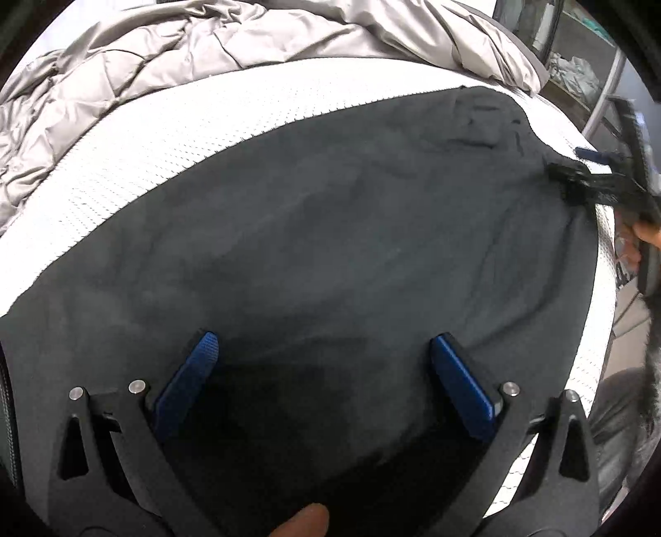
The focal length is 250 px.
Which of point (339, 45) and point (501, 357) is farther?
point (339, 45)

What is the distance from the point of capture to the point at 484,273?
13.2 centimetres

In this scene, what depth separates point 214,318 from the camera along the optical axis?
127 millimetres

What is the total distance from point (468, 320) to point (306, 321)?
8.7 cm

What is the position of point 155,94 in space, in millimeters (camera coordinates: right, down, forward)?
(-362, -360, 364)

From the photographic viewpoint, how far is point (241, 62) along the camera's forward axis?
37.1cm

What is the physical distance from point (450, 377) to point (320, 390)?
0.192 feet

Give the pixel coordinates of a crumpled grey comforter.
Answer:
[136,62]

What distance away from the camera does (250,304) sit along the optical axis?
12.9 cm

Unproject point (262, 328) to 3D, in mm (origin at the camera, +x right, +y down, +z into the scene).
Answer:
(-31, 34, 122)

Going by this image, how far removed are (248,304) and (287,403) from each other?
5.6cm

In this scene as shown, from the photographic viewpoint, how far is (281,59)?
38.8cm

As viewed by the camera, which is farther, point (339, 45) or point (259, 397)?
point (339, 45)

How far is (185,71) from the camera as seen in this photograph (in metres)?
0.35

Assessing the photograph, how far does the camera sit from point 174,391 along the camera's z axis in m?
0.07

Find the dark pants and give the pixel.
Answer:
(331, 231)

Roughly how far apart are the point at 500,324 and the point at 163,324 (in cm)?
19.7

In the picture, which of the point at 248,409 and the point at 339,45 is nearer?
the point at 248,409

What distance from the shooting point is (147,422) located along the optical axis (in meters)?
0.05
